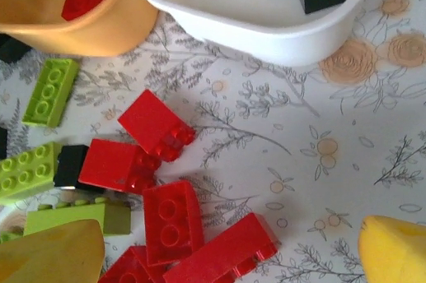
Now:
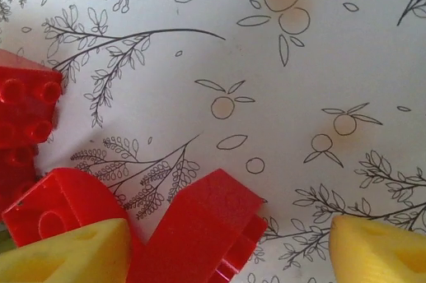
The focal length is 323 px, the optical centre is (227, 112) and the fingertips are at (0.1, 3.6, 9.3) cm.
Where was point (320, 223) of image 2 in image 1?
[304, 265]
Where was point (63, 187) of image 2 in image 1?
[186, 191]
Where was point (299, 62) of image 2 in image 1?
[323, 181]
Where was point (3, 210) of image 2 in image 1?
[144, 188]
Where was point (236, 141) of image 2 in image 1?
[276, 206]
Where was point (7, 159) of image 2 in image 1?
[150, 163]
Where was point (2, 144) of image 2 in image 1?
[160, 156]
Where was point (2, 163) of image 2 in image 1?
[148, 164]
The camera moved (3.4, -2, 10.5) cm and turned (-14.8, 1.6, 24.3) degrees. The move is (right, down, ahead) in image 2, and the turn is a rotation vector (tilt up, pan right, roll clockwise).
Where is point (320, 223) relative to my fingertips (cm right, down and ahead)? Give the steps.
Match in image 1: (304, 265)
Lens distortion: small
Corrected for the turn = (304, 265) rotated by (14.8, -1.6, -24.3) degrees = (325, 135)
Shift in y = 135 - 223 = -88 px
Pixels from centre = 135 - 112 = 23 px
Depth = (focal length * move down - pixels from centre * move ahead) / shift = (323 * (-2) - 23 * 10.5) / (-88) = (-646 - 241.5) / (-88) = -887.5 / (-88) = 10.1 cm
Right of the camera = (x - centre x) * depth / focal length = (320 - 227) * 10.1 / 323 = 2.9 cm
Down from the camera = (y - centre y) * depth / focal length = (223 - 112) * 10.1 / 323 = 3.5 cm
Offset = (right, down, depth) - fingertips = (2.9, 3.5, 10.1) - (0.1, 3.6, 9.3) = (2.8, -0.1, 0.8) cm
If I closed now, would that point be between the fingertips? maybe
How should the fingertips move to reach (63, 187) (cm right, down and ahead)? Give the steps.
Match in image 1: (186, 191)
Lens distortion: small
Corrected for the turn = (186, 191) rotated by (14.8, -1.6, -24.3) degrees = (196, 120)
Shift in x = 196 - 63 = 133 px
Pixels from centre = 196 - 227 = -31 px
Depth = (focal length * move right - pixels from centre * move ahead) / shift = (323 * 3.4 - (-31) * 10.5) / 133 = (1098.2 - (-325.5)) / 133 = 1423.7 / 133 = 10.7 cm
Right of the camera = (x - centre x) * depth / focal length = (63 - 227) * 10.7 / 323 = -5.4 cm
Down from the camera = (y - centre y) * depth / focal length = (187 - 112) * 10.7 / 323 = 2.5 cm
Offset = (right, down, depth) - fingertips = (-5.4, 2.5, 10.7) - (0.1, 3.6, 9.3) = (-5.5, -1.1, 1.4) cm
If I closed now, would that point be between the fingertips? no
